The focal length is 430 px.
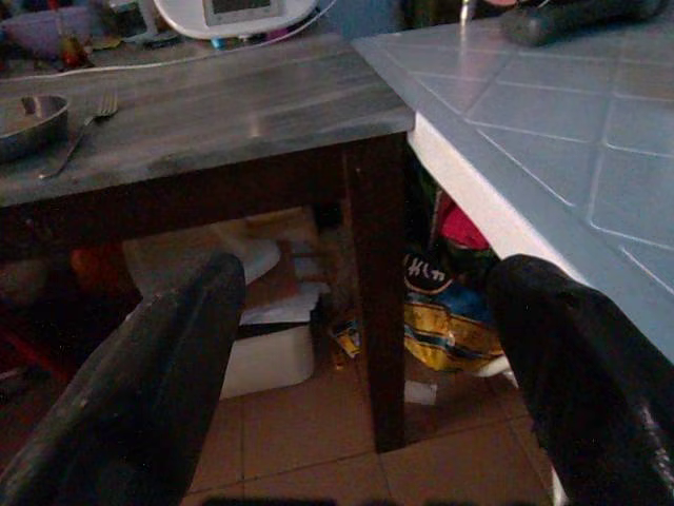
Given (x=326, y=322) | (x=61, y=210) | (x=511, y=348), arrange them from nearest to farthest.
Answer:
(x=511, y=348)
(x=61, y=210)
(x=326, y=322)

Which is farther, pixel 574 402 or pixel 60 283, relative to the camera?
pixel 60 283

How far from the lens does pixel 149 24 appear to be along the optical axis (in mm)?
755

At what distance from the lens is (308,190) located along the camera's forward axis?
16.94 inches

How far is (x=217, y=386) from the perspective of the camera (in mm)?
83

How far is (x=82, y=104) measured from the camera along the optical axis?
49.8 centimetres

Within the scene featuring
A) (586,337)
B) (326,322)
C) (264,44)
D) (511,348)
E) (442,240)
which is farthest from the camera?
(326,322)

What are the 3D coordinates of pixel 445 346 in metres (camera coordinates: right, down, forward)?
(0.209, 0.185, 0.844)

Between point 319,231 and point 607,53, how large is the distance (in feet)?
2.372

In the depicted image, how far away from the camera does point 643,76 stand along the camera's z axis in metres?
0.390

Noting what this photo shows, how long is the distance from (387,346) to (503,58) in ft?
1.363

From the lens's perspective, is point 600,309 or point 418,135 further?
point 418,135

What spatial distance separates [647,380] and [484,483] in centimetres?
88.5

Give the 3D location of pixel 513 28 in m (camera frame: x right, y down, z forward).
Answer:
(0.205, -0.265, 0.504)

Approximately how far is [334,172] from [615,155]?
9.35 inches

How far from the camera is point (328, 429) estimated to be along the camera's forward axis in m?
0.913

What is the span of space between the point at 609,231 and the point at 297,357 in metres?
0.816

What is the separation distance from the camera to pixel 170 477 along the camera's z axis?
0.215 ft

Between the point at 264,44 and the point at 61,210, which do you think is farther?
the point at 264,44

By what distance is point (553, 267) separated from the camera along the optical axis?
0.302ft

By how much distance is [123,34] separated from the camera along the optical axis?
0.763 metres

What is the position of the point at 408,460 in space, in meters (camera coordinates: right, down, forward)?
(0.136, 0.414, 0.851)

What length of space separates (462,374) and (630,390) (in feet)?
3.260
